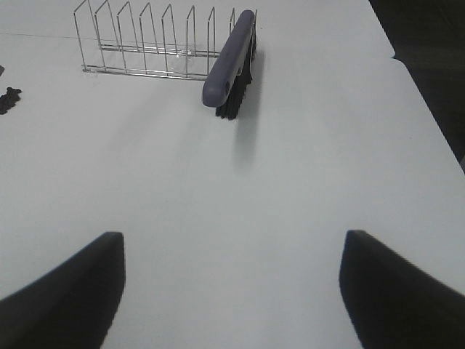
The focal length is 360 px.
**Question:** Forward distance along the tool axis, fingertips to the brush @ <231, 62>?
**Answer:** Something like 14.0 inches.

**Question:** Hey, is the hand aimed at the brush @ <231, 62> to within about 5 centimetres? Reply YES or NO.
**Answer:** YES

